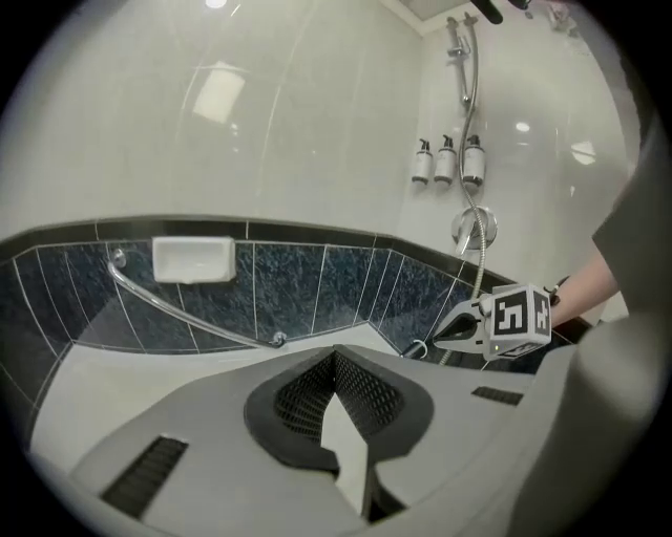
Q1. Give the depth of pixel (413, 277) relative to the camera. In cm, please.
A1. Its depth is about 60 centimetres.

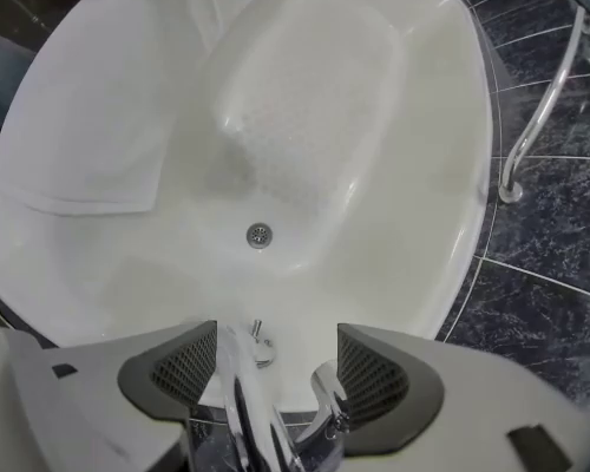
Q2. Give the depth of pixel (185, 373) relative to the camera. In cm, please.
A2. Its depth is about 7 centimetres.

